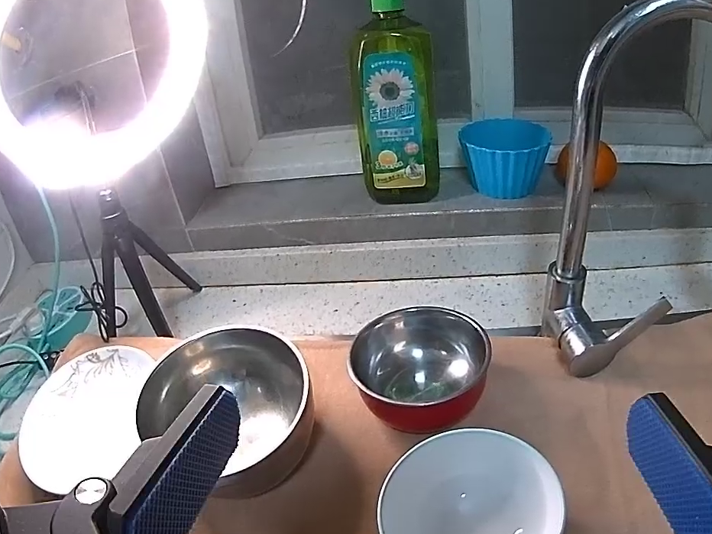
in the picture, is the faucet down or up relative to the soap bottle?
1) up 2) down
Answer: 2
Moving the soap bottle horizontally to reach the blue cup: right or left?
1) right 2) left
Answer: 1
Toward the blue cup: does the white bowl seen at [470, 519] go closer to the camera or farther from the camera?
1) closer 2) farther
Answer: 2
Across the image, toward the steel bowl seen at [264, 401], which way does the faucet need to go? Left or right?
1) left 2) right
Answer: 1
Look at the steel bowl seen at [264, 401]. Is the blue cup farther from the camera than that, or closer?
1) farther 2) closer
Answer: 1
